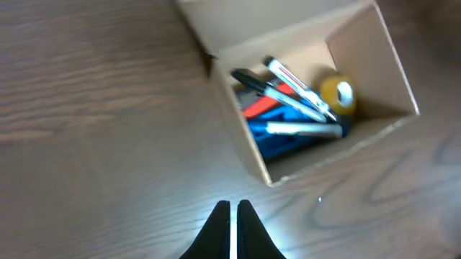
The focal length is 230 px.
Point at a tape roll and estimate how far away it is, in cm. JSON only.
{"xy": [336, 90], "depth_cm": 30.5}
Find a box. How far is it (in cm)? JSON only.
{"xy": [295, 26], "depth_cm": 23.6}
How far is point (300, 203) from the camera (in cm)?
33.4
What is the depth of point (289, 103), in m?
0.297
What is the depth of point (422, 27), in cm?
37.8
